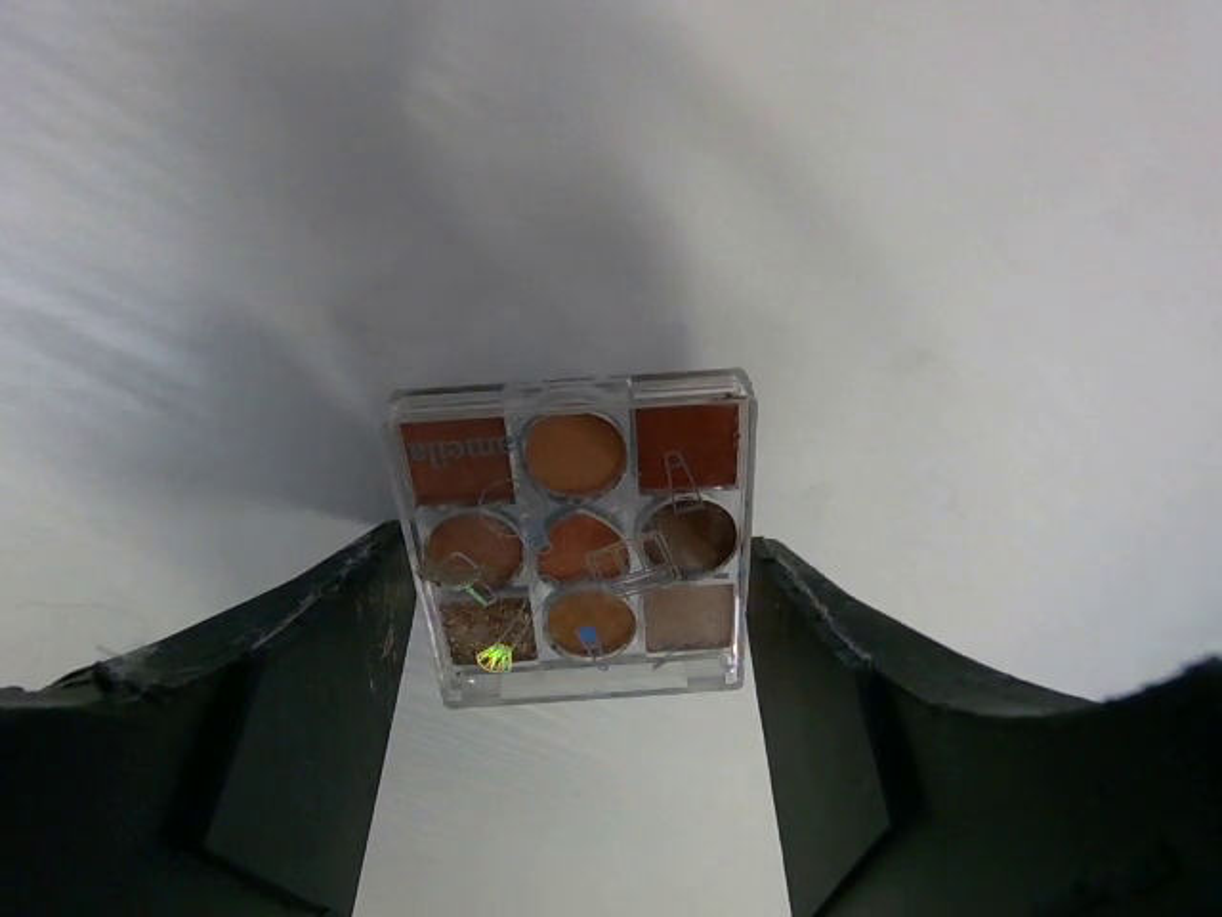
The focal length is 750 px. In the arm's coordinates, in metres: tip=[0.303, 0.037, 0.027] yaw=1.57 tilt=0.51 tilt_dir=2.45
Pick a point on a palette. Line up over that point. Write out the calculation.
Palette: at (575, 511)
Spot straight below the gripper: (580, 549)
Offset right in the picture ≈ -0.003 m
Offset up in the picture ≈ 0.015 m
Picture right, in the arm's axes = (cos(yaw), sin(yaw)) = (cos(1.57), sin(1.57)) = (0.001, 1.000)
Picture up, in the arm's axes = (-sin(yaw), cos(yaw)) = (-1.000, 0.001)
Move = offset right * picture right + offset up * picture up = -0.003 * (0.001, 1.000) + 0.015 * (-1.000, 0.001) = (-0.015, -0.003) m
New position = tip + move = (0.303, 0.037) + (-0.015, -0.003) = (0.288, 0.034) m
Distance to move = sqrt((-0.015)^2 + (-0.003)^2) = 0.015 m
Already lined up (within 0.02 m)? 0.015 < 0.02, so yes
